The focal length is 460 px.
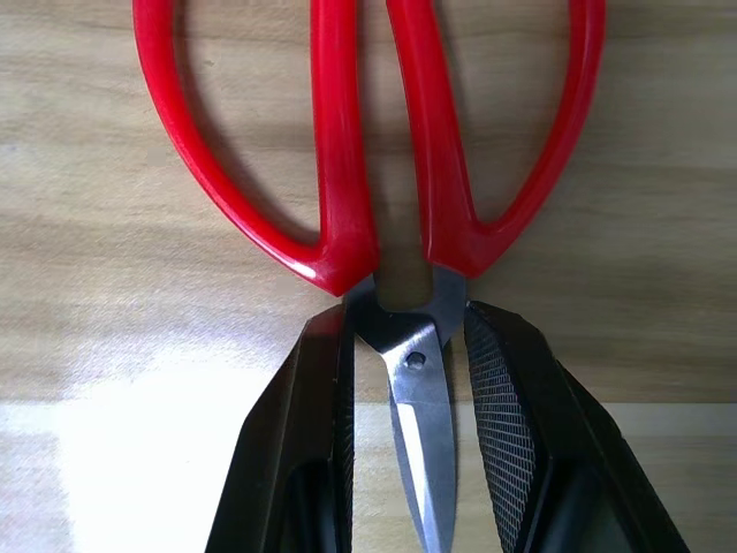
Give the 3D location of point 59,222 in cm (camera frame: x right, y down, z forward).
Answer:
(-6.9, -1.2, 10.0)

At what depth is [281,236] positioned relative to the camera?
98 mm

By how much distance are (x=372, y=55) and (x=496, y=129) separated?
1.23 inches

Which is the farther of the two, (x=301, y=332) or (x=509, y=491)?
(x=301, y=332)

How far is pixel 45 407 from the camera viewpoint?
0.353 feet

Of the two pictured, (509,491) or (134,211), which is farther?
(134,211)

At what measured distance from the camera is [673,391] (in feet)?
0.37

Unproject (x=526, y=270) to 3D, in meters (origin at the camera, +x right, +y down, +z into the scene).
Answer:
(0.037, -0.002, 0.105)

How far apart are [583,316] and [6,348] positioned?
0.447 feet

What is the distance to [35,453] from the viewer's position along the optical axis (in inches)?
4.34

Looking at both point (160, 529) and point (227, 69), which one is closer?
point (227, 69)

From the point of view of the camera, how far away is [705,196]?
10.6cm

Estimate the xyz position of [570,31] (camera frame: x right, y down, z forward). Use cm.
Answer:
(4.3, -5.3, 9.6)

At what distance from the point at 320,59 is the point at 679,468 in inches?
5.26

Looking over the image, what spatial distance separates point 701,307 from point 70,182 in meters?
0.15

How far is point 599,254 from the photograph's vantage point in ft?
0.35

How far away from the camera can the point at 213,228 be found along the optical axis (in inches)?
3.96

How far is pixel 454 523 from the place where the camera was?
0.374 feet

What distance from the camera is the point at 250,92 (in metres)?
0.10

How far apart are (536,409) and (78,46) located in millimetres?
112

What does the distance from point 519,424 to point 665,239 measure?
0.07 m
